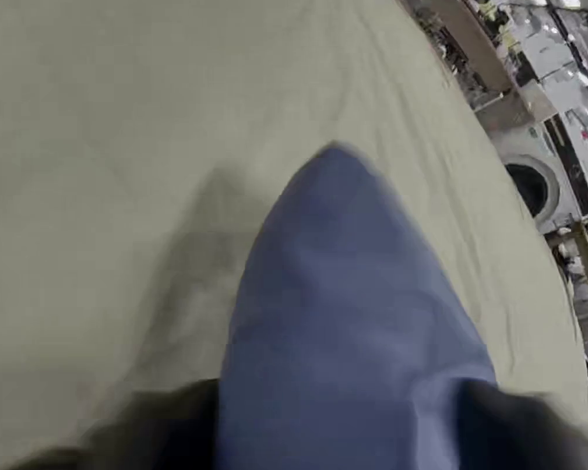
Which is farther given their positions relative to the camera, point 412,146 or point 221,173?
point 412,146

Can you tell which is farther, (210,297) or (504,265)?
(504,265)

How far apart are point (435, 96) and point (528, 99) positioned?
1.19 m

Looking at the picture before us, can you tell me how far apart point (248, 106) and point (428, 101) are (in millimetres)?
378

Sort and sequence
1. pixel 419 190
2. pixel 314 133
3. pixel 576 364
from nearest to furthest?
pixel 314 133, pixel 419 190, pixel 576 364

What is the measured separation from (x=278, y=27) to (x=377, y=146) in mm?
129

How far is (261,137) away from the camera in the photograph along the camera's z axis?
0.18 metres

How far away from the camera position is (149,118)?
0.461ft

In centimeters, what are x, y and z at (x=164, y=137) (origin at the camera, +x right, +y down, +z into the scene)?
(-6.0, -4.4, 14.2)

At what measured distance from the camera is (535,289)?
1.832ft

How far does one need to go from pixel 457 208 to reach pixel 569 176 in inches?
52.23

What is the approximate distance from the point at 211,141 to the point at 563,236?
6.269 ft

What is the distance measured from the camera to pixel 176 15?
16.6 centimetres

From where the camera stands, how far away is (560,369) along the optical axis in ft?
1.75

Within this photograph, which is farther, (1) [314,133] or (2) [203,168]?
(1) [314,133]

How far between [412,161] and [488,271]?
18.0 centimetres

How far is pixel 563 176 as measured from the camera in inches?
45.38

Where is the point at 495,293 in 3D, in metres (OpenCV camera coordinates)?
(0.248, 0.074, 0.357)

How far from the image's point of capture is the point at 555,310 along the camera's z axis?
0.67m

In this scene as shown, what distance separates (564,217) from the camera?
1.27 m

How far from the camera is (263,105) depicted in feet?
0.63

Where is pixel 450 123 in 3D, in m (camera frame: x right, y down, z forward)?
(0.264, -0.193, 0.505)

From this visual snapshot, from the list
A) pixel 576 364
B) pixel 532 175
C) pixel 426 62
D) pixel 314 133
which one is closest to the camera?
pixel 314 133
